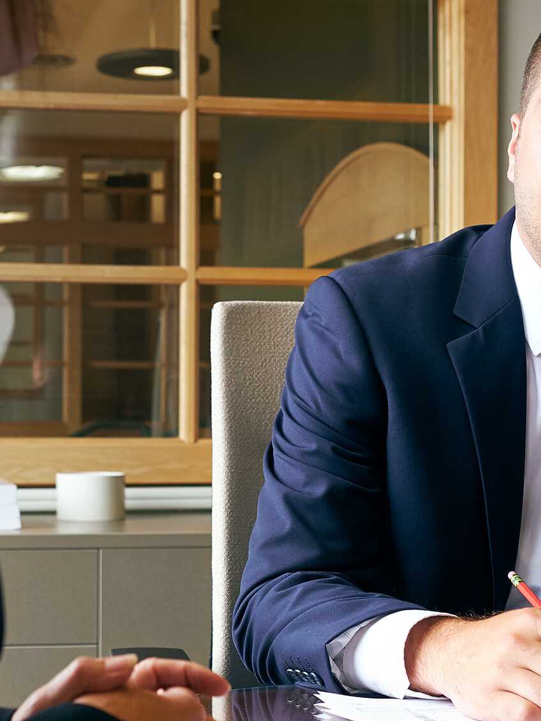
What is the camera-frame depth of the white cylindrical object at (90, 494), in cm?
306.8
